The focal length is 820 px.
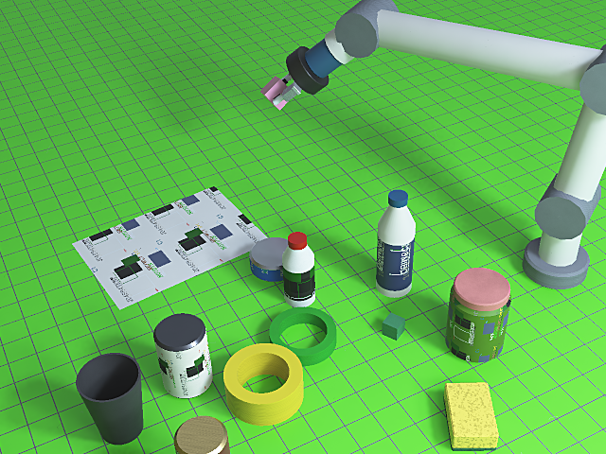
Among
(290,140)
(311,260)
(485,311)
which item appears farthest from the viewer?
(290,140)

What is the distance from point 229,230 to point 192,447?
0.578 m

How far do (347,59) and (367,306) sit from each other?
42.5cm

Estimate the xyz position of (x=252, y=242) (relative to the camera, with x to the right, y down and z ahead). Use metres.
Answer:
(-0.091, 0.028, 1.475)

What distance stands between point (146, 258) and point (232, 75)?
0.672 meters

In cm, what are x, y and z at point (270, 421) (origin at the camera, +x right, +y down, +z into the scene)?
(-4.6, 27.4, 115.6)

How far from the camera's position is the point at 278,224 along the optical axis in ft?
4.965

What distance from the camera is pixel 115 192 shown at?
5.275 ft

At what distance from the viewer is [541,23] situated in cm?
212.5

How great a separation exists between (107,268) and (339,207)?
0.440 m

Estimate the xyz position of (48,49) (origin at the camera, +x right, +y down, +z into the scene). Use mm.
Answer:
(-653, -456, 2101)

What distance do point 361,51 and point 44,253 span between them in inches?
26.17

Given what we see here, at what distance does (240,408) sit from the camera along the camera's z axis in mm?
1150

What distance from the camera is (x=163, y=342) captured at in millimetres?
1141

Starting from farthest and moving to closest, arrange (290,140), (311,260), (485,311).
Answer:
(290,140)
(311,260)
(485,311)

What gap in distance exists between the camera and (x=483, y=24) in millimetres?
2132

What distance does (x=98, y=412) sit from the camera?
3.560 feet

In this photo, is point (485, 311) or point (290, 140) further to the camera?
point (290, 140)

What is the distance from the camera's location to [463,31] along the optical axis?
49.62 inches

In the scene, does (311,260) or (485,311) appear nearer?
(485,311)

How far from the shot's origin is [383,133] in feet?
5.712

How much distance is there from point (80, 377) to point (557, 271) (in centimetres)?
76.2
